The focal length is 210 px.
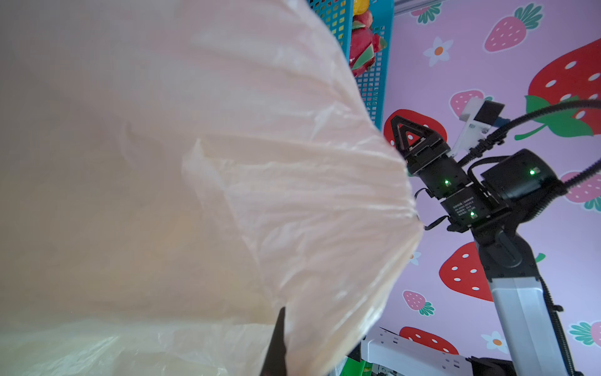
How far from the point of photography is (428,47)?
56.8 cm

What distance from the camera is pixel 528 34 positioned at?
466 mm

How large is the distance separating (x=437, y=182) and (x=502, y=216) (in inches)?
3.63

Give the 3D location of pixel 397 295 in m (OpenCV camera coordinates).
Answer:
(0.380, 0.328, 0.746)

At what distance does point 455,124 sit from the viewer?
0.56 m

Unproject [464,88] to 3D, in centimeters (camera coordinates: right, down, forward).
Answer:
(44.9, -26.3, 54.0)

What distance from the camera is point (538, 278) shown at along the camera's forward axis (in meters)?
0.29

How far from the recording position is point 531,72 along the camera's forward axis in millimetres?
472

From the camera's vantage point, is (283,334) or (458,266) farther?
(458,266)

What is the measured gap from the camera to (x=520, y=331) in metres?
0.31

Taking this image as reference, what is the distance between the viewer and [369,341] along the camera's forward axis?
0.46 m

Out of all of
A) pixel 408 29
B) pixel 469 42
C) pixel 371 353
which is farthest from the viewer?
pixel 408 29

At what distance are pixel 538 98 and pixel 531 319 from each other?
462mm

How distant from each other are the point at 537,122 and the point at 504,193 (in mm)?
353

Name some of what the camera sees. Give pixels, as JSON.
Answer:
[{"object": "bag", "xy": [228, 163]}]

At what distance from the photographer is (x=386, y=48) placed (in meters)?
0.50

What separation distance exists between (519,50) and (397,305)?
742 mm

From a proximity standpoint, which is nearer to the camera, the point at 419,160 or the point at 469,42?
the point at 419,160
